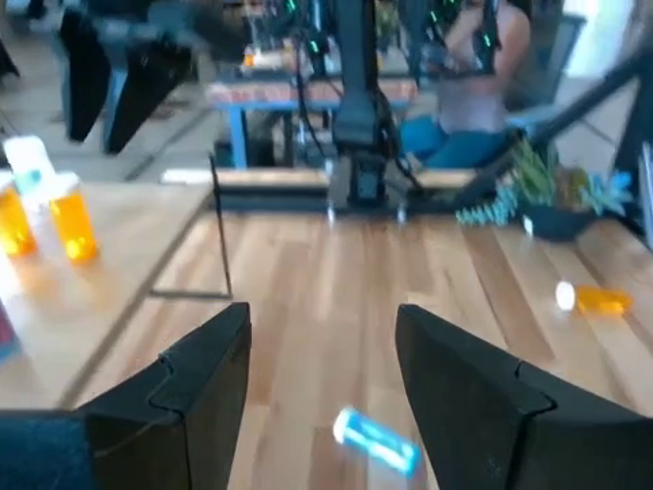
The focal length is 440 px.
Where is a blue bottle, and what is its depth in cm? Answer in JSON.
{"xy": [359, 430], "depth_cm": 34.1}
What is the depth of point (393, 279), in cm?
54.5
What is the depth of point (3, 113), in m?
4.658
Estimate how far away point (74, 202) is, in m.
0.318
